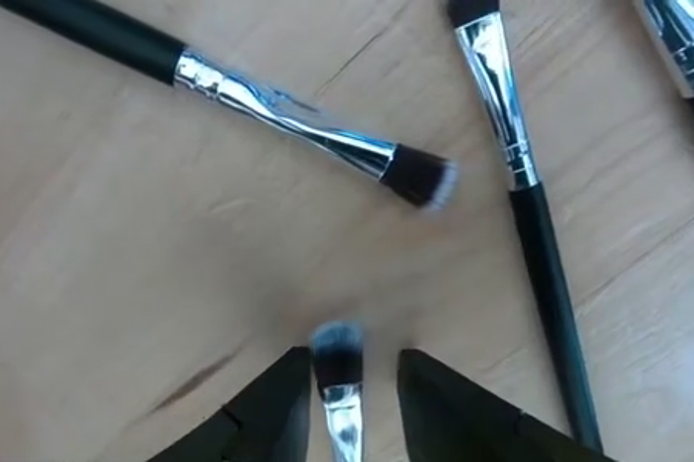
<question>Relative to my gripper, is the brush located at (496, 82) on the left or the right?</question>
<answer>right</answer>
